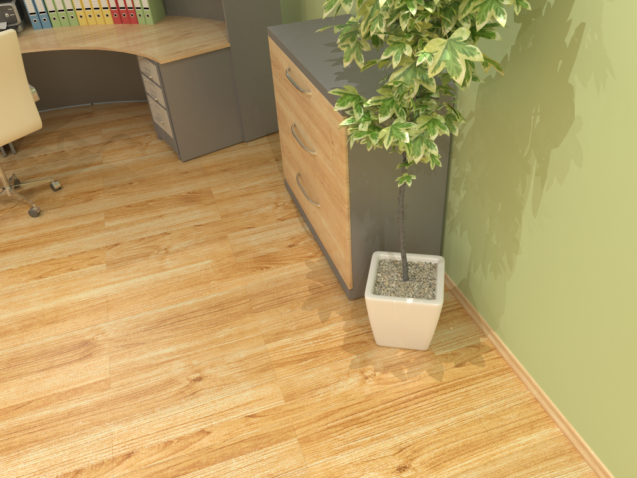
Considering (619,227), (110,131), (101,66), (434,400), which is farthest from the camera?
(101,66)

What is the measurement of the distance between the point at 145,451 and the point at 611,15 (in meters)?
2.01

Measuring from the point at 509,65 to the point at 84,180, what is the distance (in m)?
2.89

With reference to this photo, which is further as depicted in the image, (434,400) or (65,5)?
(65,5)

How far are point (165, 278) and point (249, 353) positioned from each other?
0.72 meters

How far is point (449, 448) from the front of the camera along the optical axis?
1.96 meters

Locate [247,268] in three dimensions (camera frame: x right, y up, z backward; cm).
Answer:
(-37, -15, -283)

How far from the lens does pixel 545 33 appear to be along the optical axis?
160cm

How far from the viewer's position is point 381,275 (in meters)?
2.28

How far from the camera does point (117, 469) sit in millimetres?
1973

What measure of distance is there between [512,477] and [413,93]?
1.31m

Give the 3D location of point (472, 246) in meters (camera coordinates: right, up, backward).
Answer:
(0.65, -0.03, -2.32)

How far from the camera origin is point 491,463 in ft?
6.24

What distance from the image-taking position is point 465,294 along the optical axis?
249cm

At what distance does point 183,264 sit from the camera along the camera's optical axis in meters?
2.89

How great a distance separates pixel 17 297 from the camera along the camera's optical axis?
2.76 metres

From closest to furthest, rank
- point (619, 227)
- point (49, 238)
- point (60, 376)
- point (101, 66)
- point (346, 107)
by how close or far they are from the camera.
point (619, 227) → point (346, 107) → point (60, 376) → point (49, 238) → point (101, 66)

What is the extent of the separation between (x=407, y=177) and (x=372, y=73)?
0.66 m

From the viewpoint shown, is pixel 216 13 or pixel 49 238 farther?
pixel 216 13

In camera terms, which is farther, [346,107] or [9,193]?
[9,193]

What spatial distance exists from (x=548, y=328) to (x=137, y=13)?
3542mm

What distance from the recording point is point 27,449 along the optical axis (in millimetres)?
2063

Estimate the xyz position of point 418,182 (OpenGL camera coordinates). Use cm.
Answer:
(42, 24, -232)
